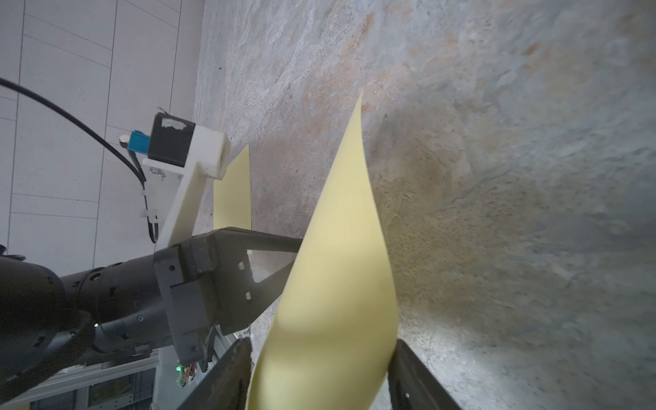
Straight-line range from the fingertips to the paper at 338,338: 0.018 m.
